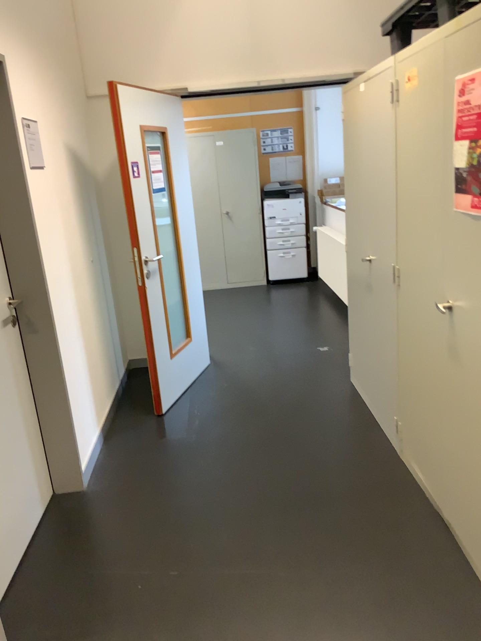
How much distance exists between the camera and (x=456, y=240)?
1.79m

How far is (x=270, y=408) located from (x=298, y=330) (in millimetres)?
1637

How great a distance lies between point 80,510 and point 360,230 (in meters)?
2.07

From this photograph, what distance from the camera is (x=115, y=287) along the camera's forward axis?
3883 mm

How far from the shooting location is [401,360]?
2.53 metres

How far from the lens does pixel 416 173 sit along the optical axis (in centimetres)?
210

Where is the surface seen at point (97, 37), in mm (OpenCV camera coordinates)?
(-971, -1892, 3639)

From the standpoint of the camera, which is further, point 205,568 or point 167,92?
point 167,92

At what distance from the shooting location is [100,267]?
3713 mm

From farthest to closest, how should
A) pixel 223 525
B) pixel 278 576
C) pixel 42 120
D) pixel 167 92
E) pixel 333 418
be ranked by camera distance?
pixel 167 92
pixel 333 418
pixel 42 120
pixel 223 525
pixel 278 576

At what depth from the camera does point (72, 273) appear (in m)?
2.98

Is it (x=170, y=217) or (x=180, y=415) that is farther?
(x=170, y=217)

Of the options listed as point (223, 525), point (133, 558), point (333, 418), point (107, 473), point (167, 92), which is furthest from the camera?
point (167, 92)

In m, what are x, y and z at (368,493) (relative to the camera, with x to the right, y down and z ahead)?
(0.59, 0.83, 2.44)

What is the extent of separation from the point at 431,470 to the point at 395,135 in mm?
1434

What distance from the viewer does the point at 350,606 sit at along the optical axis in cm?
185

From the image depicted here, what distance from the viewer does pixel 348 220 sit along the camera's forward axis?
3076 millimetres

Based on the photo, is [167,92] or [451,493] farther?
[167,92]

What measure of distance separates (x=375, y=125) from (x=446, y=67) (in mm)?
885

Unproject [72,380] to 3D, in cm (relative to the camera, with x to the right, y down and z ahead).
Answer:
(-86, 35, 274)

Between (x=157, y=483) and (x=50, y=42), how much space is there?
242 cm

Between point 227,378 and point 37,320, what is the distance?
5.64ft

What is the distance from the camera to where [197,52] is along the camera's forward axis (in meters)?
3.71
